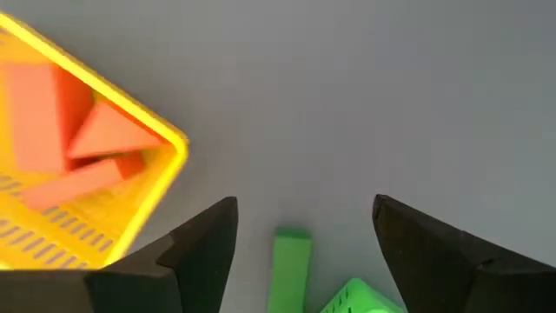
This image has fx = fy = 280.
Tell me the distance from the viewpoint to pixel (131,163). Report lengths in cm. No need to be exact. 18
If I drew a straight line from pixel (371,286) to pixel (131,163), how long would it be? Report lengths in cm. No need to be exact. 19
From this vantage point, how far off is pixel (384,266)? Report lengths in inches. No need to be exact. 8
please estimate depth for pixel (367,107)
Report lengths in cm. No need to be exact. 19
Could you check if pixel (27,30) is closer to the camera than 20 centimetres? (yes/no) yes
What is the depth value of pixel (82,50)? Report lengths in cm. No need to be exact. 18
